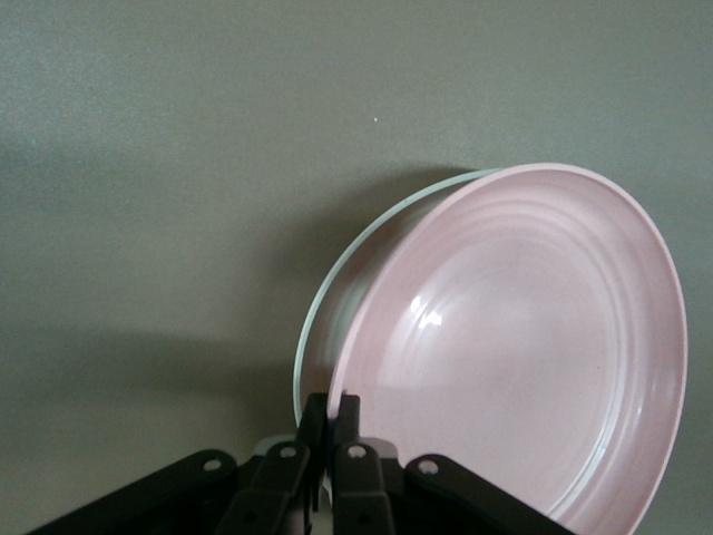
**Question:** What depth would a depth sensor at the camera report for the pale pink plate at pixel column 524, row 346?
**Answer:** Approx. 21.0 cm

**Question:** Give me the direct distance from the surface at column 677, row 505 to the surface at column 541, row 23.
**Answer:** Approx. 29.9 cm

